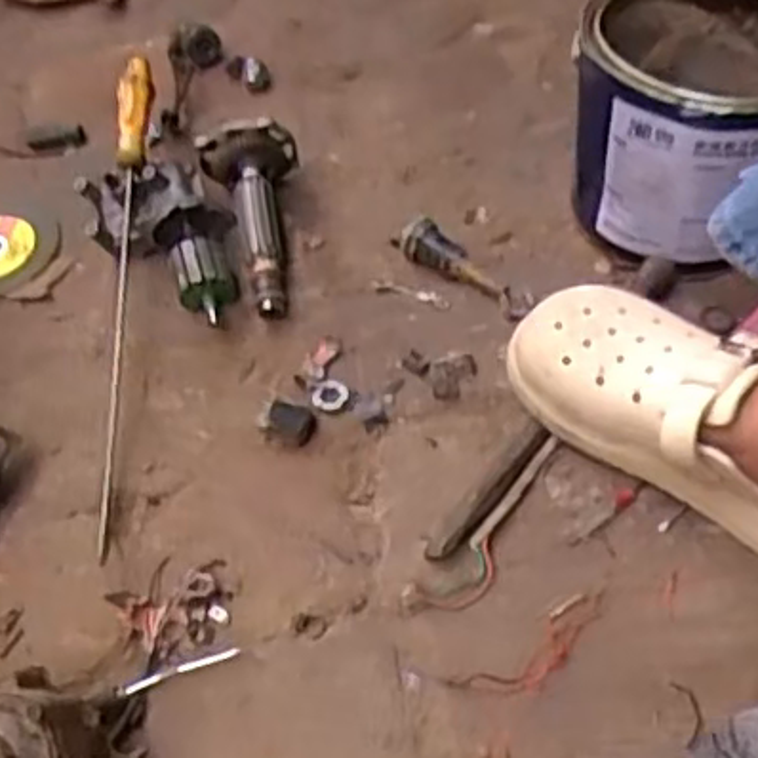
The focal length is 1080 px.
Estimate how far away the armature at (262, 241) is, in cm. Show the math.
Edges: (213, 129), (285, 314)
Real size: about 14.4 cm
Size in the image = sqrt((285 - 213)^2 + (314 - 129)^2) = 199 px
Distance = focal length * real size / size in the image = 1080 * 14.4 / 199 = 78.2 cm
